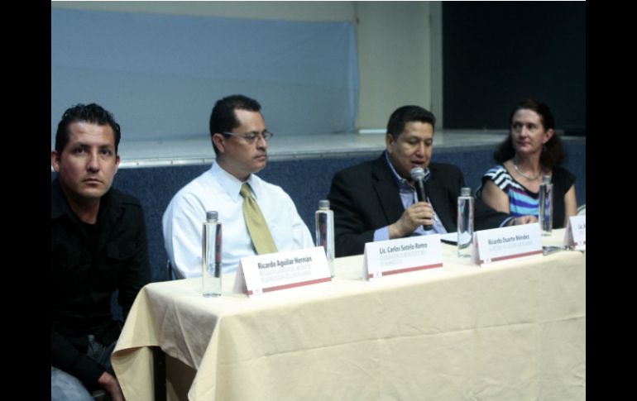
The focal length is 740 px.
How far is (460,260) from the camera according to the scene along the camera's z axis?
2.21m

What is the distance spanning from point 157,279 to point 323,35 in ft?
13.4

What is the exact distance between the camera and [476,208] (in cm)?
305

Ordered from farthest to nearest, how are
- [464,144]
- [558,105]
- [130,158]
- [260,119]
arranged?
[558,105] > [464,144] > [130,158] > [260,119]

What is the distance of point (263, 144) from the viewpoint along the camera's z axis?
2625 millimetres

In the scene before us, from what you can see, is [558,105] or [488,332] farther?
[558,105]

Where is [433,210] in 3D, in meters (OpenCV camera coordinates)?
(0.46, 0.04, 2.96)

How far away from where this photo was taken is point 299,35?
22.7ft

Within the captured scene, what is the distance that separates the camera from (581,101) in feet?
19.9

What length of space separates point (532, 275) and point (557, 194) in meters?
1.45

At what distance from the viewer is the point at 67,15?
5.79 meters

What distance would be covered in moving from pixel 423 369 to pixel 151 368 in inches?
28.1

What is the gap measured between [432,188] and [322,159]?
1.33 m

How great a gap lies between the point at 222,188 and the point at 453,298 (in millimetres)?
933

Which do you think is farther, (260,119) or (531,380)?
(260,119)

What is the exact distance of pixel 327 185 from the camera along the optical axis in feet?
13.9

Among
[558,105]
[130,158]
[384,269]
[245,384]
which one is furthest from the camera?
[558,105]

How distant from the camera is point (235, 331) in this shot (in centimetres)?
163

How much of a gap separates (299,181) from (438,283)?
2.27 metres

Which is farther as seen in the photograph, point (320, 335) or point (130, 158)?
point (130, 158)

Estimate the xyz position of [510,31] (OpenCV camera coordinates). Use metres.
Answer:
(1.74, -1.54, 6.75)

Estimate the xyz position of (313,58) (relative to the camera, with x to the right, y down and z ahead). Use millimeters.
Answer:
(-51, -1341, 6988)

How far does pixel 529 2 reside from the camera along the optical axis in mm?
6508
